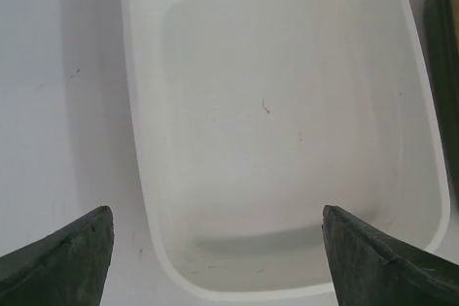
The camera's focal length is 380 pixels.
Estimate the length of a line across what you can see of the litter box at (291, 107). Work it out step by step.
Actual span: about 27.7 cm
Edge pixels: (134, 128), (429, 89)
Span in the image = sqrt((429 - 134)^2 + (128 - 89)^2) = 298 px
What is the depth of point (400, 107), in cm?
39.0
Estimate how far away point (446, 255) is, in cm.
41.7
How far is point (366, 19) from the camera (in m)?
0.419
